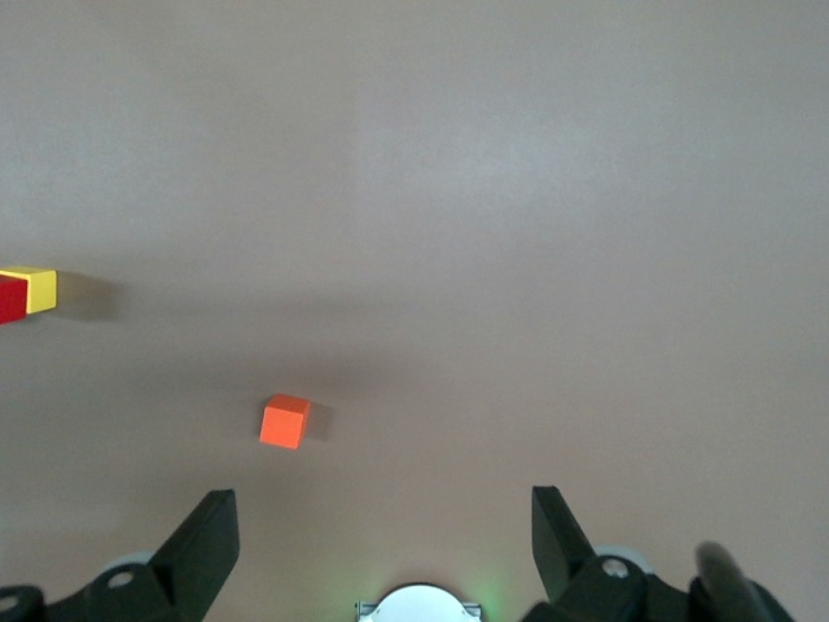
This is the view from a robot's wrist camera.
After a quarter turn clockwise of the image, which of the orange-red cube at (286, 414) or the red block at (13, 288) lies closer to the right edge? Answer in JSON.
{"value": "the red block"}
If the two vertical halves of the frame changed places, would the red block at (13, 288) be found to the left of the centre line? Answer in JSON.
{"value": "no"}
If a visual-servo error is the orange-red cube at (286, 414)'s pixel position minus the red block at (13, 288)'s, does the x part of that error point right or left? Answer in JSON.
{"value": "right"}
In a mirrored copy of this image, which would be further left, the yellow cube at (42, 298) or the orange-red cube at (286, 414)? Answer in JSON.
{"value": "the orange-red cube"}
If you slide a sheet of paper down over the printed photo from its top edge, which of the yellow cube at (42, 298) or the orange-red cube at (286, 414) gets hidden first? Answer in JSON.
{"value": "the yellow cube"}
